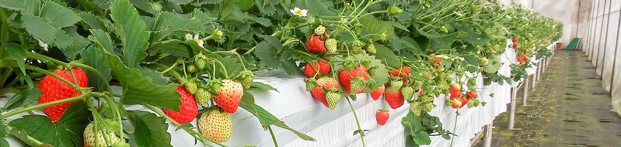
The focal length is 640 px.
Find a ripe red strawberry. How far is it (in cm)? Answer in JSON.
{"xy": [60, 91], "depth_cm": 46.7}
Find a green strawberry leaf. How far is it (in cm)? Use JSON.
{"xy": [142, 86], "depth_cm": 43.6}
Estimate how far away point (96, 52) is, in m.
0.468
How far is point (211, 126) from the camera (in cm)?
55.2
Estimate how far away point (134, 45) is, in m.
0.478
